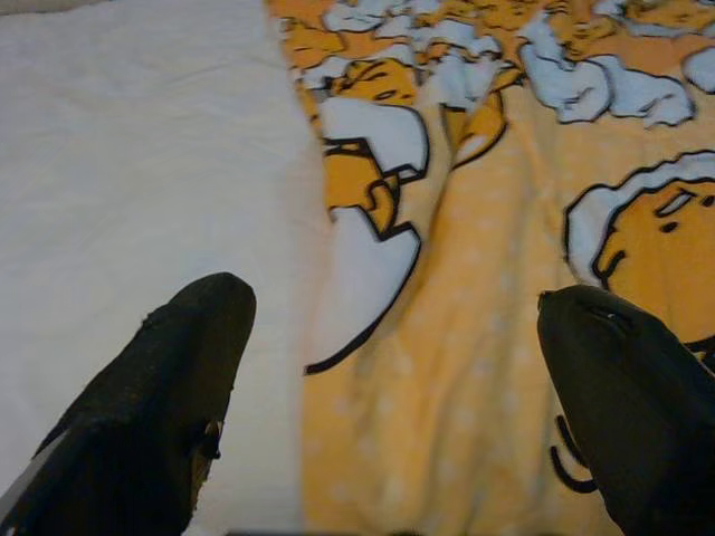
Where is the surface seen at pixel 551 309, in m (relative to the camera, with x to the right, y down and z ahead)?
(0.041, 0.009, 0.097)

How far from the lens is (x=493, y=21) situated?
64.7cm

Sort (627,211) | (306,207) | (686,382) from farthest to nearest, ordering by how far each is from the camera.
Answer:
(306,207), (627,211), (686,382)

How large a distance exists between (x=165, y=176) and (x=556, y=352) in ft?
1.421

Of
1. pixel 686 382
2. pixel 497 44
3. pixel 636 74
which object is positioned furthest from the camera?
pixel 497 44

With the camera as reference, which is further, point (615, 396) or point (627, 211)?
point (627, 211)

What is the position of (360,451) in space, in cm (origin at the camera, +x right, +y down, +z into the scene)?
(0.0, 9.5, 23.6)

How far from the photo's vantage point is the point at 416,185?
1.021ft

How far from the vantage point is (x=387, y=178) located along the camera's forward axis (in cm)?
31.7

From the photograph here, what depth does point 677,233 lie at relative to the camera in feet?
0.995

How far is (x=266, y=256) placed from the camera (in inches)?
13.91

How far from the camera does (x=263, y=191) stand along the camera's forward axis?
0.413m

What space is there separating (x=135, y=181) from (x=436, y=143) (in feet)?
0.969

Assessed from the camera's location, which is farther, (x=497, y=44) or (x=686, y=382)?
(x=497, y=44)

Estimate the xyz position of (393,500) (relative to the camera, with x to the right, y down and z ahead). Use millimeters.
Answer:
(17, 116, 227)

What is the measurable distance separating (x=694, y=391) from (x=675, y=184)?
34.3 centimetres

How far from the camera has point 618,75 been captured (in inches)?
18.59

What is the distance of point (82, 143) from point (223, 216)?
24.8 centimetres

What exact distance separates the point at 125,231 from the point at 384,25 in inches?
19.15

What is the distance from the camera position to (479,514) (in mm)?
228

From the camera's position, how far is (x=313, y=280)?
33.1 cm

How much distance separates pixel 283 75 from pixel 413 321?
44.6 centimetres

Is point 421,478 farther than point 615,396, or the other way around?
point 421,478
